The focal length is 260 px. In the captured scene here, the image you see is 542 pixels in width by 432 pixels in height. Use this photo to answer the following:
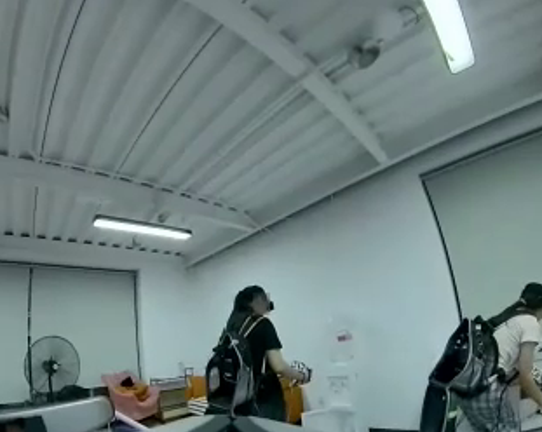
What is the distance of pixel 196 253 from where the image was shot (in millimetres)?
4518

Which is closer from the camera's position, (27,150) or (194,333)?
(27,150)

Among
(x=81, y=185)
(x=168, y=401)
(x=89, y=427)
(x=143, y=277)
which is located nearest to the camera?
(x=89, y=427)

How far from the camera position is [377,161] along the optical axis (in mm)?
2701

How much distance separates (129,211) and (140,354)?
235.6 cm

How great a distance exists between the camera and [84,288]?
3.400m

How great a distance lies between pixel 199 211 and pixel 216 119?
1.259 m

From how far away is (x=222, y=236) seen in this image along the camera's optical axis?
13.443 ft

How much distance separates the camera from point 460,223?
2300 millimetres

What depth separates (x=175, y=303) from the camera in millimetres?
4230

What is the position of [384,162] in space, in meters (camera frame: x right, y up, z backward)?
(1.121, 0.554, -2.647)

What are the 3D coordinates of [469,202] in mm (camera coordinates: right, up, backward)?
(1870, 210, -2304)

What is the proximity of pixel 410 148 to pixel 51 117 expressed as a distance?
3037 mm

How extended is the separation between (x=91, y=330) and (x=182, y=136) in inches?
127.91

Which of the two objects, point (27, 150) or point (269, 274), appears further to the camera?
point (269, 274)

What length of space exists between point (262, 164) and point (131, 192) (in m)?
1.353

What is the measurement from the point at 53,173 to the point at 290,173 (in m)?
2.351

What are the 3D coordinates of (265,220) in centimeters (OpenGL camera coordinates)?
(-6.8, -5.3, -353.6)

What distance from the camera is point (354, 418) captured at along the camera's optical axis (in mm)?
1919

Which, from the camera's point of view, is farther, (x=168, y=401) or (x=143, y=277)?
(x=143, y=277)

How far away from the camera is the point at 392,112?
2304 mm

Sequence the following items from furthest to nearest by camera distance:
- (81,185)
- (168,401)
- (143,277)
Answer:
(143,277) > (168,401) > (81,185)

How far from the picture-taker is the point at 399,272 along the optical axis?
2.470m
